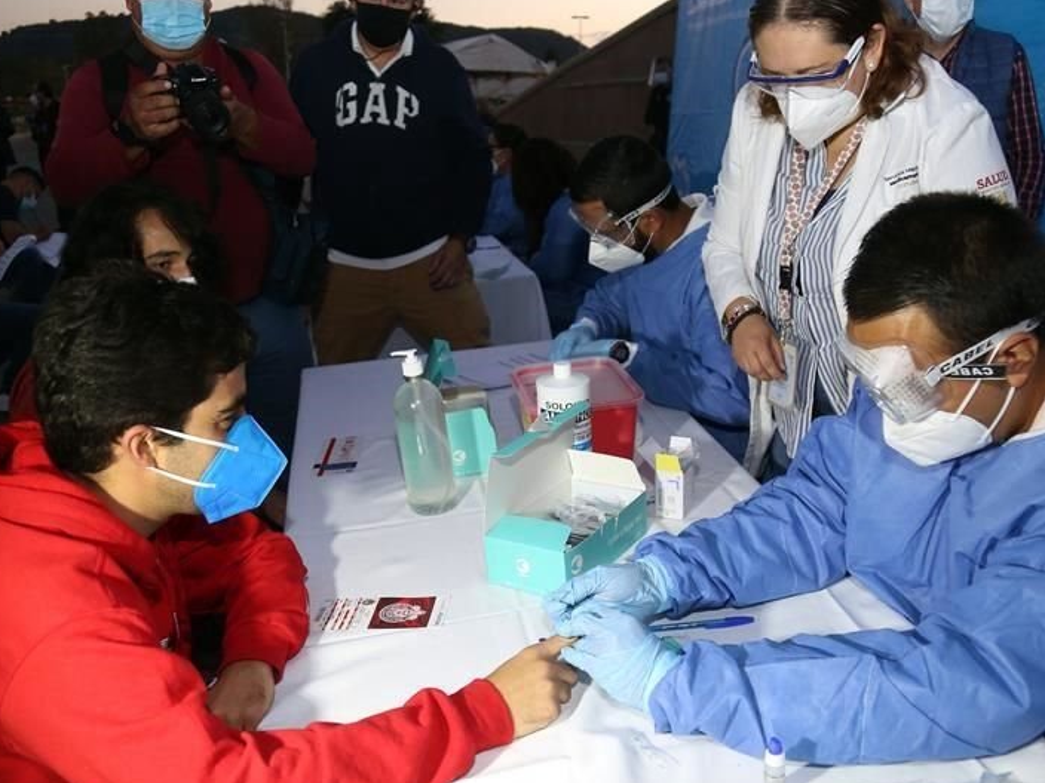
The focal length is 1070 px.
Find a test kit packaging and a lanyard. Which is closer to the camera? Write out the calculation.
Test kit packaging: at (548, 491), depth ≈ 154.5 cm
Lanyard: at (805, 214), depth ≈ 184.6 cm
Comparison: 154.5 < 184.6
Closer: test kit packaging
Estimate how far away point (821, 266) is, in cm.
178.4
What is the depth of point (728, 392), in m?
2.075
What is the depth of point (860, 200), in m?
1.725
